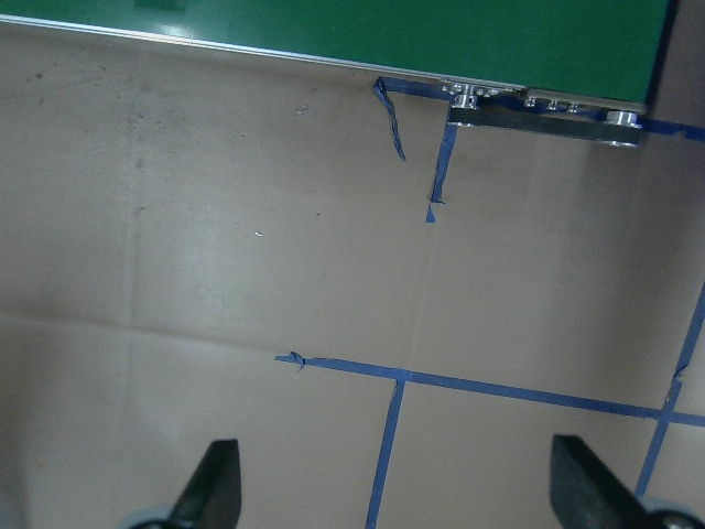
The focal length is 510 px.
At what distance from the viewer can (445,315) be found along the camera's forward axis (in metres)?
0.438

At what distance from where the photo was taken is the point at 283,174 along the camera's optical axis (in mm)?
415

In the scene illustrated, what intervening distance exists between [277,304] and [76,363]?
0.628 ft

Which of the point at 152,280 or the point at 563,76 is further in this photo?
the point at 152,280

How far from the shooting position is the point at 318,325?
44.4cm

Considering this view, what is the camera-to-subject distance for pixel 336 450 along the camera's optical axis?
470mm

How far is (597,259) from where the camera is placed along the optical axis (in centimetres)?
42.4

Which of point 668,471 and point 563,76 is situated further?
point 668,471

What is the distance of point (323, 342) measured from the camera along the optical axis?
0.447 meters

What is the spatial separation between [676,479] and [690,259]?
0.682 ft

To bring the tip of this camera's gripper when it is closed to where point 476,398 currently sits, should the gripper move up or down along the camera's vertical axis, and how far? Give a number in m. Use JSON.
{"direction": "down", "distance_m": 0.061}

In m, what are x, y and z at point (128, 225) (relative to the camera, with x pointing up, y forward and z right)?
(0.033, 0.429, -0.189)

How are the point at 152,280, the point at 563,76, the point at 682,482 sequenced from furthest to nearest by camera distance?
the point at 682,482, the point at 152,280, the point at 563,76

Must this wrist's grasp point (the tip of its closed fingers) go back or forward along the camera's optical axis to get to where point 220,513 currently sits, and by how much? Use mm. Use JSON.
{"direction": "back", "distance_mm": 35}

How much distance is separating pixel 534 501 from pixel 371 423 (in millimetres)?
171

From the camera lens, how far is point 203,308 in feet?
1.455

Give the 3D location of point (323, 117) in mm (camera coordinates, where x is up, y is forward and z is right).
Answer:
(116, 404, -25)

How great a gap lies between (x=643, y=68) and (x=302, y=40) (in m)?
0.216

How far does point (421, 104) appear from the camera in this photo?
15.72 inches

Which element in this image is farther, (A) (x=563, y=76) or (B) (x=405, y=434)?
(B) (x=405, y=434)

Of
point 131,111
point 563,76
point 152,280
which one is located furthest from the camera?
point 152,280

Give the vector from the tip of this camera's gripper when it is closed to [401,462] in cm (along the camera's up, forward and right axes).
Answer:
(-12.4, 31.1, 3.1)

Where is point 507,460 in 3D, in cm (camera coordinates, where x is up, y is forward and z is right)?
(-17.8, 46.7, 13.9)

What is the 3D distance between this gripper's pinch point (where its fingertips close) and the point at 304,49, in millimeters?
258

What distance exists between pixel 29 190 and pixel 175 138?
134mm

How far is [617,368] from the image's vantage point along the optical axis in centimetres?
44.5

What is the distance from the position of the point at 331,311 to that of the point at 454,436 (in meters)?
0.162
